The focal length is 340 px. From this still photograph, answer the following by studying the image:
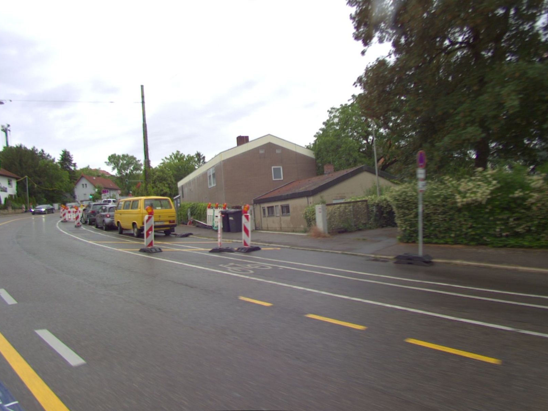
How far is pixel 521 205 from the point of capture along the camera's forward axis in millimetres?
9132

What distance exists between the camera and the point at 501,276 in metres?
7.51

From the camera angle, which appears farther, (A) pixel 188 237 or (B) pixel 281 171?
(B) pixel 281 171

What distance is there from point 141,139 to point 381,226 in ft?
60.3

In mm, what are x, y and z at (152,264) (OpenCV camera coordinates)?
(-4006, 1886, 11050)

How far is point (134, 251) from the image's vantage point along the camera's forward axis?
12479 millimetres

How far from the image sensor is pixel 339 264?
9139 mm

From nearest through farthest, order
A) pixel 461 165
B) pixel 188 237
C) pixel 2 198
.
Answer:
1. pixel 461 165
2. pixel 188 237
3. pixel 2 198

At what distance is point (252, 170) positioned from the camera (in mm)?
36215

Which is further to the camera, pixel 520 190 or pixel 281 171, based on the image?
pixel 281 171

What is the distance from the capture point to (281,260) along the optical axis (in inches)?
398

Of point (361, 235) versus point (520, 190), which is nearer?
point (520, 190)

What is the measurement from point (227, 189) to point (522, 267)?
1149 inches

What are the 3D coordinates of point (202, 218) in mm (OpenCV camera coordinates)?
(-4020, 688, 19004)

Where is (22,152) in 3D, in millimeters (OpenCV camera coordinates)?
(-48323, -9853, 62905)

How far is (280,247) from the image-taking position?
1231cm

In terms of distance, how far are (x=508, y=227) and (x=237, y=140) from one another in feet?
109

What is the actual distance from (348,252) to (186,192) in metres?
44.7

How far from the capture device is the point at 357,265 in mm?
8798

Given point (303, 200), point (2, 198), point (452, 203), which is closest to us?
point (452, 203)

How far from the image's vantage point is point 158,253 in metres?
11.2

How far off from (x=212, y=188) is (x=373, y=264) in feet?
102

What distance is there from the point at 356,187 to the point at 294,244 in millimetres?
16030
